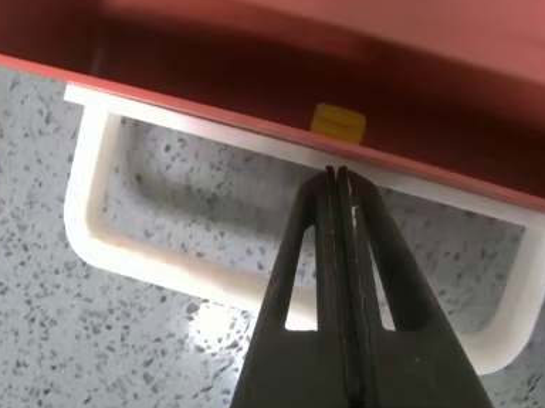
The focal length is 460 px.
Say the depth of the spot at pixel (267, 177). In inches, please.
Approx. 7.2 in.
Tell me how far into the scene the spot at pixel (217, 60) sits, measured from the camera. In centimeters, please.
Approx. 14.6 cm.
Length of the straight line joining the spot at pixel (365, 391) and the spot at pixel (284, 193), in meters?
Approx. 0.121 m.
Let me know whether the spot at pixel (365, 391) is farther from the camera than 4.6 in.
No.
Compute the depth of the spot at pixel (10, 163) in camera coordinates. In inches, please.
Approx. 7.6 in.
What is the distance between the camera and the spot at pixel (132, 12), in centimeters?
Approx. 14.3 cm.
